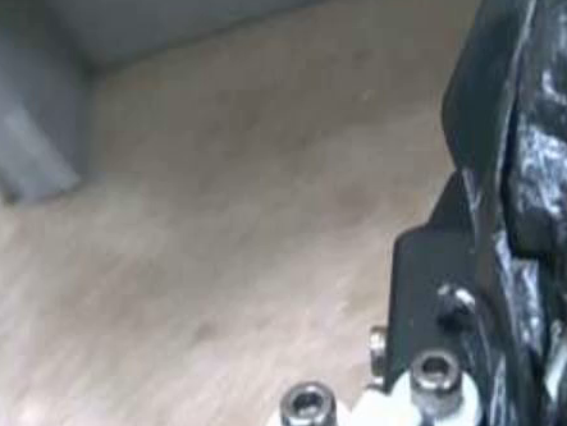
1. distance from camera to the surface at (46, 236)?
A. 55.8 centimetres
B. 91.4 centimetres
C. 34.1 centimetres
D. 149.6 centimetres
A. 55.8 centimetres
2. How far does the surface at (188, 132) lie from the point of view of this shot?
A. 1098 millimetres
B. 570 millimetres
B. 570 millimetres
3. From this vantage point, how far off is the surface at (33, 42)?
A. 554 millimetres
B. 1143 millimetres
A. 554 millimetres
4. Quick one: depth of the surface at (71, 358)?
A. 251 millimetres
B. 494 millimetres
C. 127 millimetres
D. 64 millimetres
B. 494 millimetres
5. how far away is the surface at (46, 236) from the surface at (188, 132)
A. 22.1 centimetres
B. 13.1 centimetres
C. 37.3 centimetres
B. 13.1 centimetres
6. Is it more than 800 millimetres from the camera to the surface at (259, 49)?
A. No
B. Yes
A. No
